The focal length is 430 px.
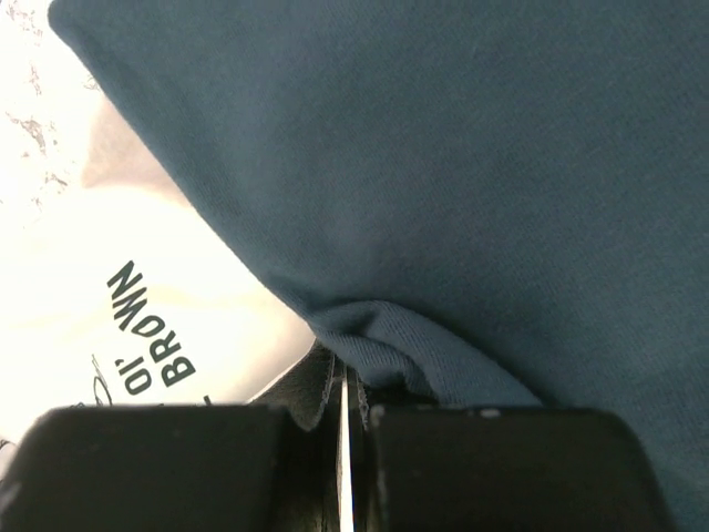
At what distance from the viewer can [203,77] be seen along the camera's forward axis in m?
0.095

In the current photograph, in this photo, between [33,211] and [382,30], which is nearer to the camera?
[382,30]

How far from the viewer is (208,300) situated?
0.259m

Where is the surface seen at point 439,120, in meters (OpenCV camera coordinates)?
(0.016, -0.028, 0.081)

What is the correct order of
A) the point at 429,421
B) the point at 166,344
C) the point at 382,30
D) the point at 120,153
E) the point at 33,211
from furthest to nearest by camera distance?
the point at 33,211 > the point at 166,344 > the point at 120,153 > the point at 382,30 > the point at 429,421

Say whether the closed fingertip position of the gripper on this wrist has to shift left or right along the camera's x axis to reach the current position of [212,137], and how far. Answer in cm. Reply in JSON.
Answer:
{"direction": "left", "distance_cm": 3.0}

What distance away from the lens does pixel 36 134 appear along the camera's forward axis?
1.003 ft

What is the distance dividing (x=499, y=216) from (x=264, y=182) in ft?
0.160

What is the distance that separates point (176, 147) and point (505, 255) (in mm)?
77

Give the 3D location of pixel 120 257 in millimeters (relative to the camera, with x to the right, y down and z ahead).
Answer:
(-154, -6, 285)

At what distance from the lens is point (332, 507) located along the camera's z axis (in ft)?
0.220

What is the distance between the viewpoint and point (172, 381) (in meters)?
0.280

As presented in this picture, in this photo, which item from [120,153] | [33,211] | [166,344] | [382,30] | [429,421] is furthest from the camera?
[33,211]

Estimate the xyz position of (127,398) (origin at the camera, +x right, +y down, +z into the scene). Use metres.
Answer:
(-0.157, 0.092, 0.301)

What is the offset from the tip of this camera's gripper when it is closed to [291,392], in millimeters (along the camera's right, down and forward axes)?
(-10, 4, -65)

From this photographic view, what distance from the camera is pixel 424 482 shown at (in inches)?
1.19

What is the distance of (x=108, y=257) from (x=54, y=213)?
6.2cm

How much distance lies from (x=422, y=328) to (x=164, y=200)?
0.215 meters

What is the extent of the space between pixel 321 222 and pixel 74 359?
0.314m

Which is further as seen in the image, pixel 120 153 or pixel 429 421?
pixel 120 153

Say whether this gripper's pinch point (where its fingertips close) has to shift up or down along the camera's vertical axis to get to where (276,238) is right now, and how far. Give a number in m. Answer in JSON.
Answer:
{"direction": "up", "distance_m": 0.027}

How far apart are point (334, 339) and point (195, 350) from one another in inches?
7.90

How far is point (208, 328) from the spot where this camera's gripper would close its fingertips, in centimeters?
14.2

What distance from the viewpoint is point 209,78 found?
0.095 m

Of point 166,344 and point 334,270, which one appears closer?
point 334,270

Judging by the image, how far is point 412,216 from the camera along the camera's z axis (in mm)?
85

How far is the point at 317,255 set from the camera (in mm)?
90
